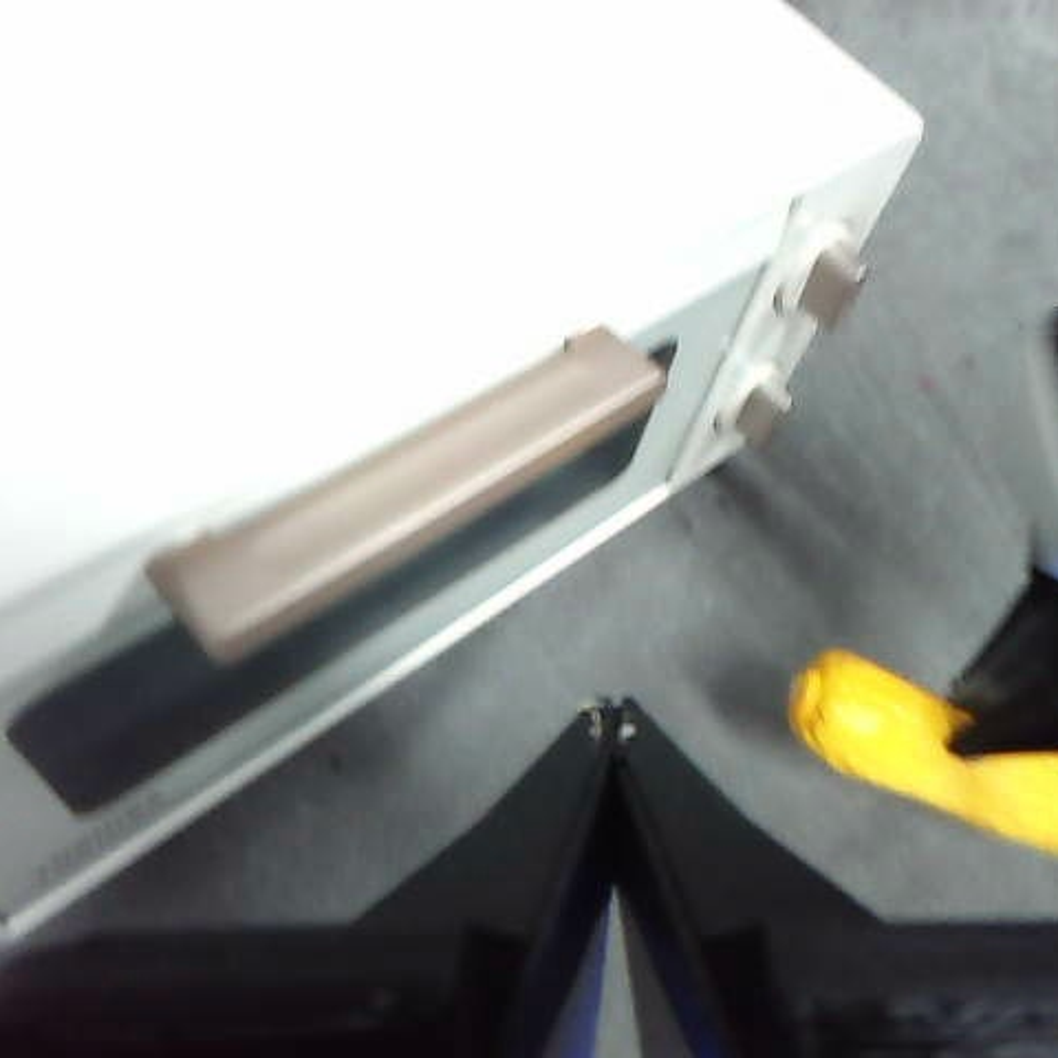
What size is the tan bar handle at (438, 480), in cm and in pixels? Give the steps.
True size ≈ 13.6 cm
Endpoints: (179, 616), (658, 366)
Size in the image = √((658 - 179)² + (616 - 366)²) = 540 px
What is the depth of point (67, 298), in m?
0.237
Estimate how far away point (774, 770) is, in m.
0.426
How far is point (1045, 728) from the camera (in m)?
0.301
